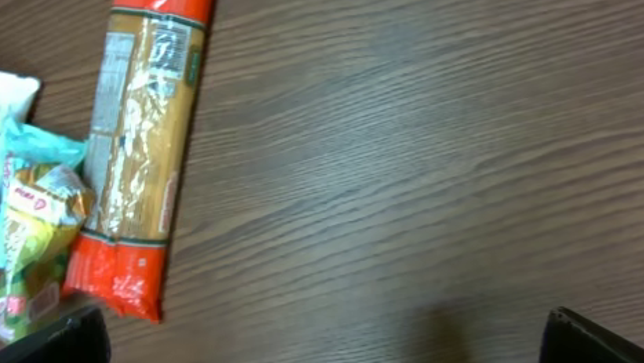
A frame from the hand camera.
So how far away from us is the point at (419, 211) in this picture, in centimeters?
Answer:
approximately 34.6 cm
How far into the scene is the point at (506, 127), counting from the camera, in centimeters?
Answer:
approximately 33.6 cm
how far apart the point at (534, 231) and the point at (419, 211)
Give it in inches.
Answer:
approximately 3.3 in
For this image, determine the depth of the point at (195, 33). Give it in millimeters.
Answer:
approximately 358 mm
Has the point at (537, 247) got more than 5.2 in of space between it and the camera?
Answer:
yes
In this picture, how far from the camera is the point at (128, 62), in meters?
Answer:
approximately 0.350 m
